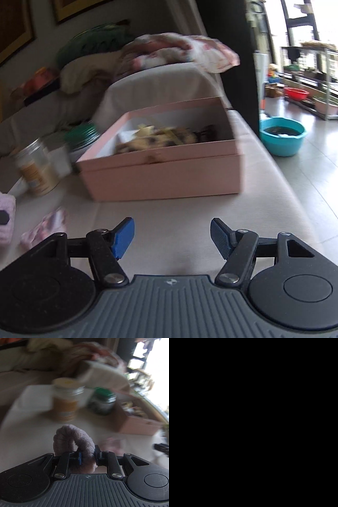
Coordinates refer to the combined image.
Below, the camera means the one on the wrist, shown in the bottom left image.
Find which of the beige-covered table at (26, 442) and the surface at (156, 381) lies farther from the camera. Answer in JSON.
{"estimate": "surface at (156, 381)"}
How far is the surface at (61, 386) away from the beige-covered table at (26, 442), in inches? Answer in JSON.
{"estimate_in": 6}
How far away from the viewer does the surface at (90, 360) sit, in inches? Answer in JSON.
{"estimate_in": 20}
Tell me: the surface at (61, 386) or the surface at (63, 421), which is nearer the camera? Answer in JSON.
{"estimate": "surface at (61, 386)"}
The surface at (100, 394) — depth, in inches? Answer in JSON.
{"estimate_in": 11}
What distance is there between the surface at (6, 440) and the surface at (100, 394), in inches? Answer in JSON.
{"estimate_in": 11}
